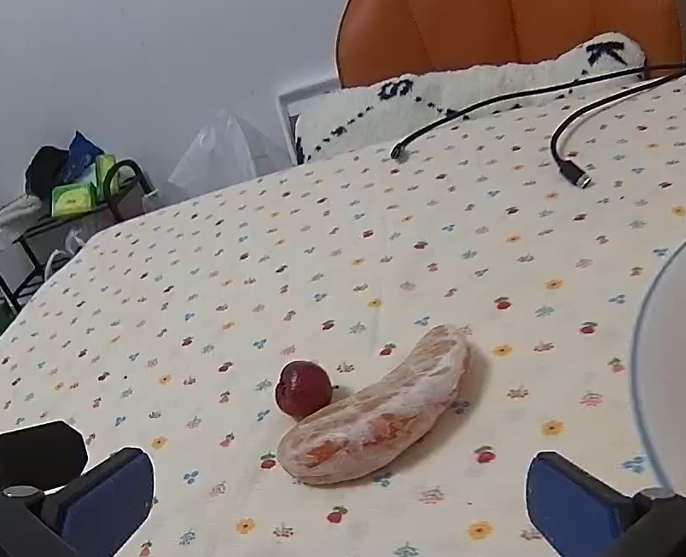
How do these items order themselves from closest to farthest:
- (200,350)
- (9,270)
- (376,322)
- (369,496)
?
(369,496) < (376,322) < (200,350) < (9,270)

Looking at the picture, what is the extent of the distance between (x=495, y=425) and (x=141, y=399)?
0.190m

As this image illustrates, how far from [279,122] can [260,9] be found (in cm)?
32.5

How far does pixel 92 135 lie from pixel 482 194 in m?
1.803

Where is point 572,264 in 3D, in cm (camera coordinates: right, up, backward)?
(10.9, 0.7, -28.9)

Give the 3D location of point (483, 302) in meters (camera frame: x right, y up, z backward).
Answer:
(0.065, -0.011, -0.290)

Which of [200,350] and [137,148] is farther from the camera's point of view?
[137,148]

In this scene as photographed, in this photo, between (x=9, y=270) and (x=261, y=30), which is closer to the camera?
(x=261, y=30)

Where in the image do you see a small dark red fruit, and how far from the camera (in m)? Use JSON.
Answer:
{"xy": [301, 386], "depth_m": 0.255}

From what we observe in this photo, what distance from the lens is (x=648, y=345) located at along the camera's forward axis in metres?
0.180

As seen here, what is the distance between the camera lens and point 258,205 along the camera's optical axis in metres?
0.492

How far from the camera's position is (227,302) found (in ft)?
1.236

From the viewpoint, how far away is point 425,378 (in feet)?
0.756

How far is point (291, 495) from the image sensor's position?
0.232 meters

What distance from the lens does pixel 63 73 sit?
178.9 cm

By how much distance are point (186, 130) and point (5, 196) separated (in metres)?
0.790

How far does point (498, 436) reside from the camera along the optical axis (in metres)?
0.221

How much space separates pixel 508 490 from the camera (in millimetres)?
200

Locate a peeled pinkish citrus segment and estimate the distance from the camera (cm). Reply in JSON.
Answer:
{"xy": [380, 414], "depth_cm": 21.9}
